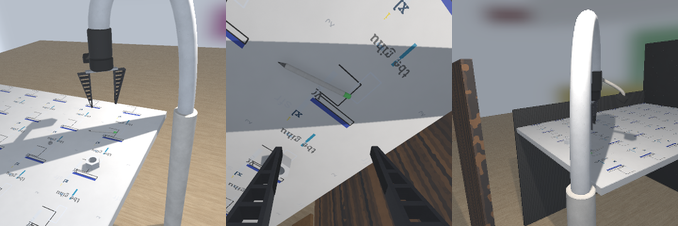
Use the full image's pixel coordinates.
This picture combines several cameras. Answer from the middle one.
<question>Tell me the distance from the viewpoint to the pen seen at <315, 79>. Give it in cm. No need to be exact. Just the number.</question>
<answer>24</answer>
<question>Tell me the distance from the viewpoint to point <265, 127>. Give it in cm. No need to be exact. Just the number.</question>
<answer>28</answer>
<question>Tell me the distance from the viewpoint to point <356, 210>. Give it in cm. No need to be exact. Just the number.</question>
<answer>73</answer>
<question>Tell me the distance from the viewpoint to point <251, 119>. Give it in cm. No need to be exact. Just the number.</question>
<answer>27</answer>
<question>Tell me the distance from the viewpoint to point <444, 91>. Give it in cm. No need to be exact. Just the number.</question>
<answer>28</answer>
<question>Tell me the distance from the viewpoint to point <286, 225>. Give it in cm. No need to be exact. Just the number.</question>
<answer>187</answer>
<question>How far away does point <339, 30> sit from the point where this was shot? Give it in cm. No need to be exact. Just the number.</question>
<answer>22</answer>
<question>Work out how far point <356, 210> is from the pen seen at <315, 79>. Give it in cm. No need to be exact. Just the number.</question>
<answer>65</answer>
